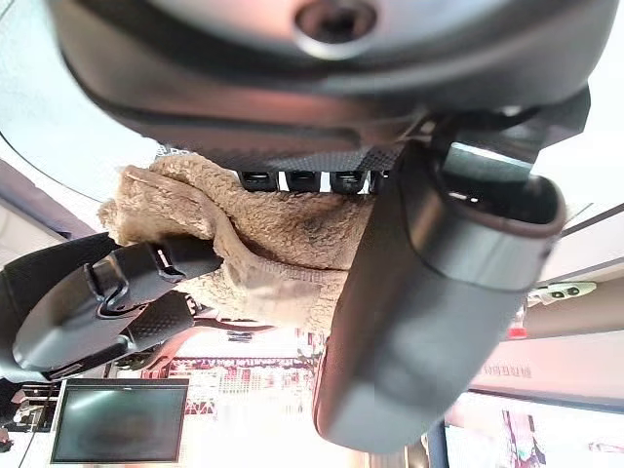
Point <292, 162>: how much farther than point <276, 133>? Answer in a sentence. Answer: Relative to point <276, 133>, point <292, 162> is further back by 23 millimetres.
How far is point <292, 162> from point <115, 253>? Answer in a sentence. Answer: The 3D distance between point <292, 162> and point <115, 253> comes to 130 millimetres.
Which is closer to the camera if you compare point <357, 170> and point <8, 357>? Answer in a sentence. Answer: Looking at point <357, 170> and point <8, 357>, what sits nearer the lens is point <357, 170>.
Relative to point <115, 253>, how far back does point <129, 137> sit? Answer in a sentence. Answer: From the camera, point <129, 137> is more distant than point <115, 253> by 252 millimetres.
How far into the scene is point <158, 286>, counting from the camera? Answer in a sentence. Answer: In camera coordinates, point <158, 286> has a depth of 163 millimetres.
